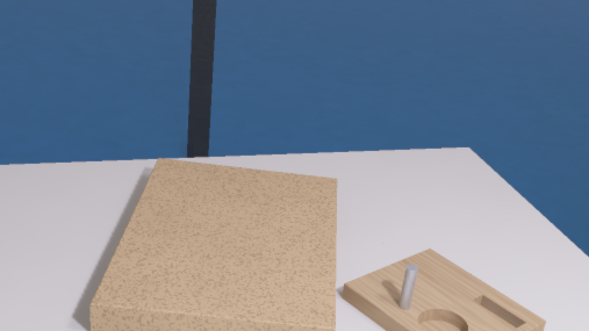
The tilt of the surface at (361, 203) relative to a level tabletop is 0 deg.
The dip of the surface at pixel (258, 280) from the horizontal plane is 0 deg.
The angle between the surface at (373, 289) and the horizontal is 0 deg.
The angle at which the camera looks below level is 26 deg.
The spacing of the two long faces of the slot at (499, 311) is 0.4 inches.
